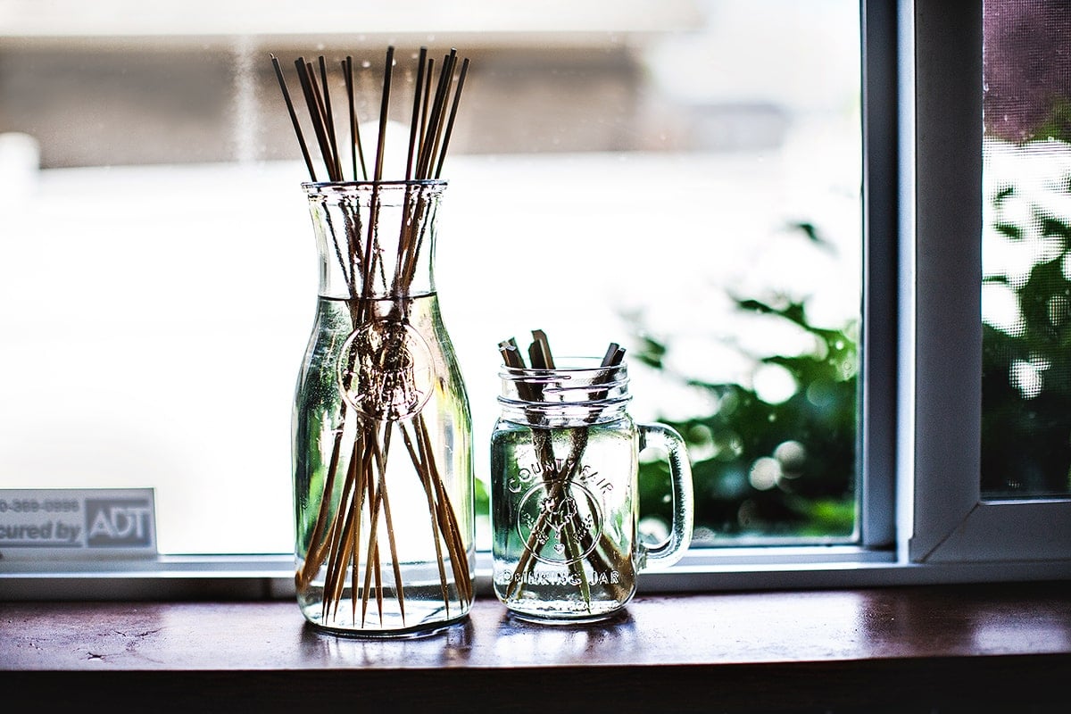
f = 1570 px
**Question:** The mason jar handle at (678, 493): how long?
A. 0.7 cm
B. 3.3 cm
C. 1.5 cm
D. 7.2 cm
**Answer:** D

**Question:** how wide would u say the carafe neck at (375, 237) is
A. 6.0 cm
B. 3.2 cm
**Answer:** A

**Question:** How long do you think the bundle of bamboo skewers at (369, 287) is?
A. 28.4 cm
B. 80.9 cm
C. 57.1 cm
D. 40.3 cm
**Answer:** A

